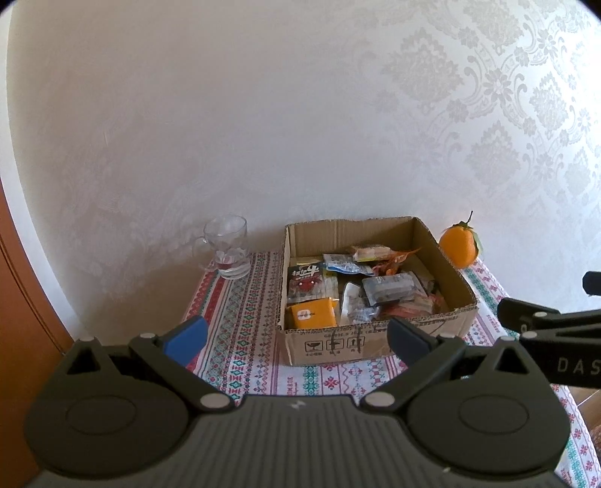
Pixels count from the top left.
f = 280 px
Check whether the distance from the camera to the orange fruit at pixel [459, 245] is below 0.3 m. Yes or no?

No

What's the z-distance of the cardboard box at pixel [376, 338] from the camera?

Around 0.304 m

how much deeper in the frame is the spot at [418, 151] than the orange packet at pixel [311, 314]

Around 0.117 m

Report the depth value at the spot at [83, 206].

Around 0.512 m

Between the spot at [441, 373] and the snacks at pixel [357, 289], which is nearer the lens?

The spot at [441, 373]

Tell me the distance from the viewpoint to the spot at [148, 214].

Around 0.527 m

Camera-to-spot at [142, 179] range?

Around 0.488 m

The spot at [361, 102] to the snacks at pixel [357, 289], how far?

Around 0.310 m

